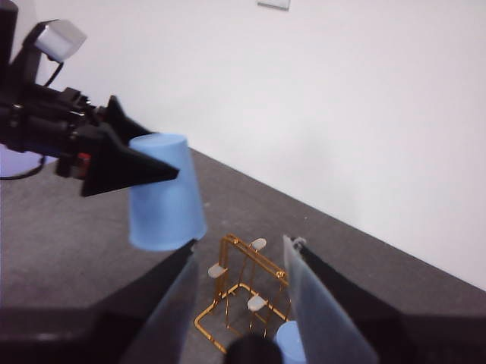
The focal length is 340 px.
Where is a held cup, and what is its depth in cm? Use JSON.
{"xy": [163, 193], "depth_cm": 34.7}
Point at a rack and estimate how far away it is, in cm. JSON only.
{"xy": [243, 284], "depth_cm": 68.3}
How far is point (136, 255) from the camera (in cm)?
70.8
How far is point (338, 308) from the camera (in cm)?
8.3
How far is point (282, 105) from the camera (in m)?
0.869
